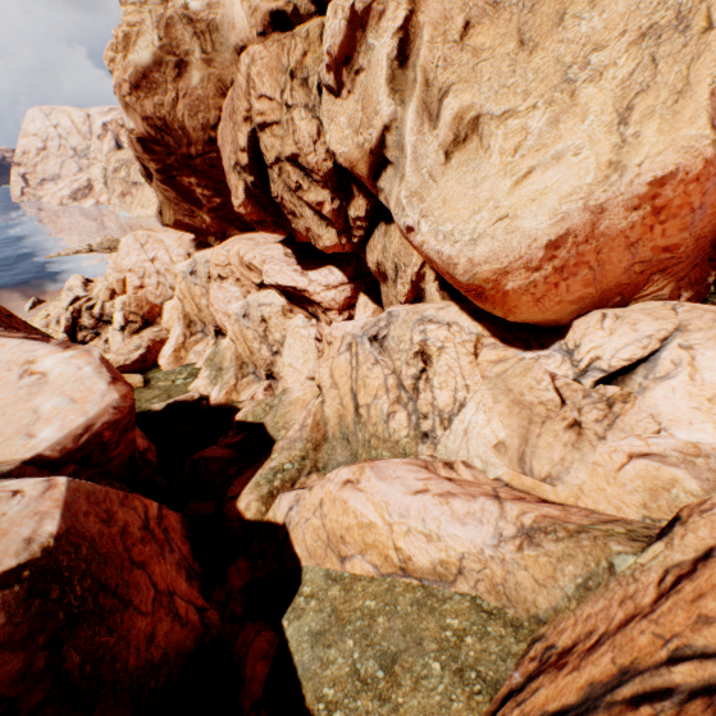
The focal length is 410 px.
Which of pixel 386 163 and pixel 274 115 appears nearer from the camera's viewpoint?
pixel 386 163

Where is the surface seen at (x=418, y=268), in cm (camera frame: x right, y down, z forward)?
(253, -373, 1718)

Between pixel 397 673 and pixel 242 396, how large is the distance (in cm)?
2346

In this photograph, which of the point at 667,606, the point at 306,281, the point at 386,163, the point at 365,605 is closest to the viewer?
the point at 667,606

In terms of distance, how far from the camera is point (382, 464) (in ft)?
45.6

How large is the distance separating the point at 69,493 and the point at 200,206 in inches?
1125

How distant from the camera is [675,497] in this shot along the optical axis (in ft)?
31.6

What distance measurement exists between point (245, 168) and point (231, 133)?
3830 mm

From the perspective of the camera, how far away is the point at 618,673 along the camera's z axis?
16.9 ft

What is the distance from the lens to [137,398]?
1253 inches

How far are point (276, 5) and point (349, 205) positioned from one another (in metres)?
9.43

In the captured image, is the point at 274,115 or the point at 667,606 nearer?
the point at 667,606

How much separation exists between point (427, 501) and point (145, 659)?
7.64 m

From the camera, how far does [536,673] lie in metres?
6.99

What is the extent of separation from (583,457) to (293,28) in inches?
841

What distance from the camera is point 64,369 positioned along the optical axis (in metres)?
13.0

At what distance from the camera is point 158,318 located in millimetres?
40344

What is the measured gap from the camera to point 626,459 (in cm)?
1087

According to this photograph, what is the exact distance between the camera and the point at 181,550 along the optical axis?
13025mm

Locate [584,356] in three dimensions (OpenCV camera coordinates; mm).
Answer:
(7390, -30, 13297)

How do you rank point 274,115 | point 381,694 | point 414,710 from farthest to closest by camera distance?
point 274,115, point 381,694, point 414,710

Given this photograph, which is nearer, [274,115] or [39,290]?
[274,115]

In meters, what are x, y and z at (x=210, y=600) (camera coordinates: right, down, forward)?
(-4.63, 7.63, 12.80)
